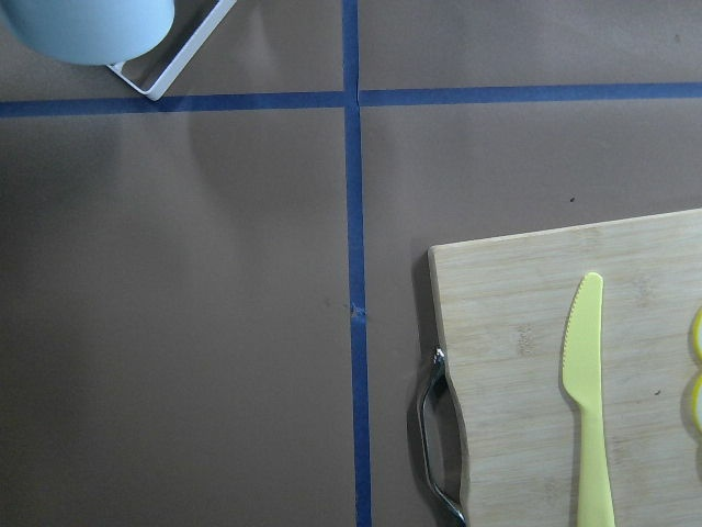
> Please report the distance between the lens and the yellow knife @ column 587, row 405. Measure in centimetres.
30.5
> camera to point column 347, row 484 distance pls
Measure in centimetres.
31.5
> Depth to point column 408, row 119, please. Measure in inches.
12.4
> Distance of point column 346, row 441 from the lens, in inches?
12.4
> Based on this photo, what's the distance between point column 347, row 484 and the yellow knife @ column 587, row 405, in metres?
0.153
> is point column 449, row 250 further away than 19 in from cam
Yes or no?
No.
